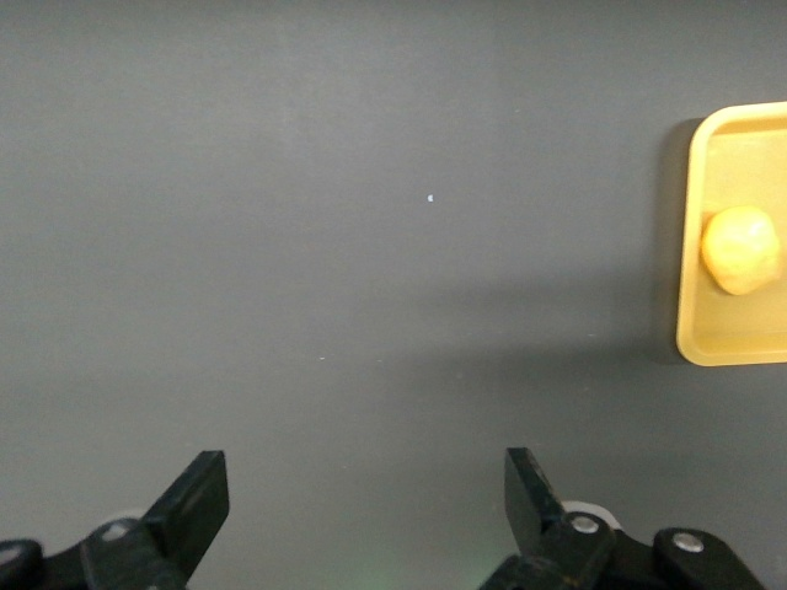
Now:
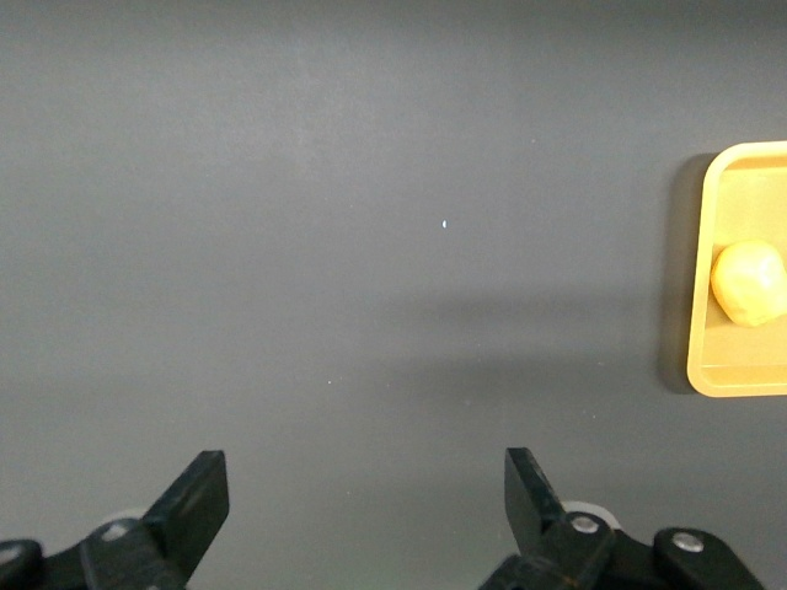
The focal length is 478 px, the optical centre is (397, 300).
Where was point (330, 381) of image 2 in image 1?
[322, 358]
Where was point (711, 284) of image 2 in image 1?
[701, 252]
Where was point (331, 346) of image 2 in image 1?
[322, 322]
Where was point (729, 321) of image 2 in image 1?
[720, 288]
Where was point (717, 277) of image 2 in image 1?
[707, 244]
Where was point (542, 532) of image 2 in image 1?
on the gripper
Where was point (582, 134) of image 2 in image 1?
[566, 103]
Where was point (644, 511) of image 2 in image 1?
[639, 483]
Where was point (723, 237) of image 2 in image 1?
[712, 204]
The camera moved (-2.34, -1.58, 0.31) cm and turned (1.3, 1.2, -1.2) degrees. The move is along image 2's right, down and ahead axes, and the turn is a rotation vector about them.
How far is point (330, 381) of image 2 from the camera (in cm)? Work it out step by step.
In image 1: (322, 358)
Lens distortion: small
Without the rotation = (322, 358) rotated by (-1.3, -1.2, 1.2) degrees = (310, 368)
Shift in x = 310 - 330 = -20 px
Pixels from centre = 310 - 397 = -87 px
Depth = (focal length × move right - pixels from centre × move ahead) / shift = (478 × (-2.34) - (-87) × 0.31) / (-20) = (-1118.52 - (-26.97)) / (-20) = -1091.55 / (-20) = 54.6 cm
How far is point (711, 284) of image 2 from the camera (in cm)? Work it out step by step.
In image 1: (701, 252)
Lens distortion: small
Without the rotation = (701, 252) rotated by (-1.3, -1.2, 1.2) degrees = (687, 270)
Shift in x = 687 - 711 = -24 px
Pixels from centre = 687 - 397 = 290 px
Depth = (focal length × move right - pixels from centre × move ahead) / shift = (478 × (-2.34) - 290 × 0.31) / (-24) = (-1118.52 - 89.9) / (-24) = -1208.42 / (-24) = 50.4 cm
